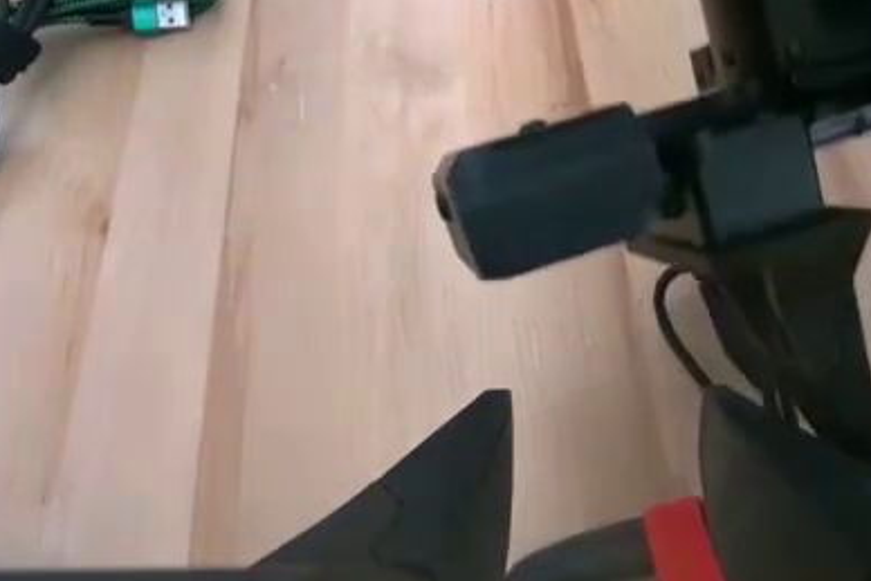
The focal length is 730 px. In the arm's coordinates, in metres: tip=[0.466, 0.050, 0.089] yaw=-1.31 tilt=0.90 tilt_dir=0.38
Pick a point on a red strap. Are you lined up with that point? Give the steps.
Red strap: at (685, 561)
Spot straight below the gripper: (631, 529)
Error right in the picture: about 0.012 m
Error up in the picture: about -0.008 m
Picture right, in the arm's axes = (cos(yaw), sin(yaw)) = (cos(-1.31), sin(-1.31)) = (0.258, -0.966)
Picture up, in the arm's axes = (-sin(yaw), cos(yaw)) = (0.966, 0.258)
Move = error right * picture right + error up * picture up = 0.012 * (0.258, -0.966) + (-0.008) * (0.966, 0.258) = (-0.005, -0.014) m
New position = tip + move = (0.466, 0.050) + (-0.005, -0.014) = (0.461, 0.036) m
Distance to move = sqrt((-0.005)^2 + (-0.014)^2) = 0.015 m
Lined up (within 0.02 m)? 0.015 < 0.02, so yes
